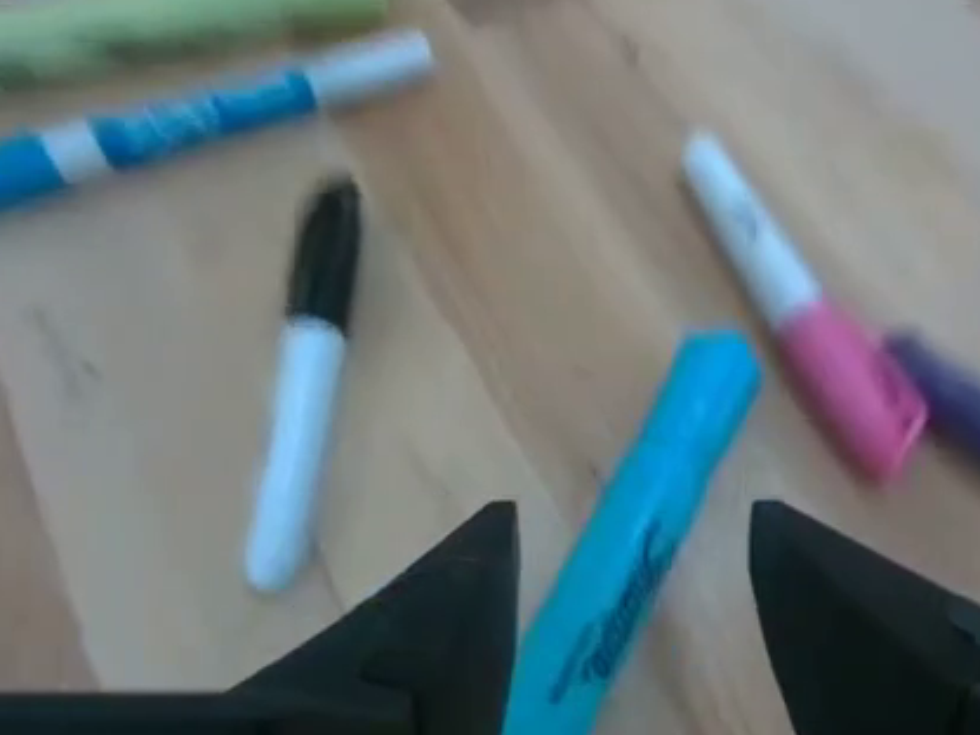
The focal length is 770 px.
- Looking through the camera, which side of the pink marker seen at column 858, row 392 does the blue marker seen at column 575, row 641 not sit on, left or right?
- Right
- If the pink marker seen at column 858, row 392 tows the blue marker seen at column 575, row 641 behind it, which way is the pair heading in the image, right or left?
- Right
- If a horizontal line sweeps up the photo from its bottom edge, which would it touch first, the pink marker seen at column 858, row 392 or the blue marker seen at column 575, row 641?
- The blue marker
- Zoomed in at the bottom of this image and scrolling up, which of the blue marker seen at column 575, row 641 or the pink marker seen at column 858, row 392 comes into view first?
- The blue marker
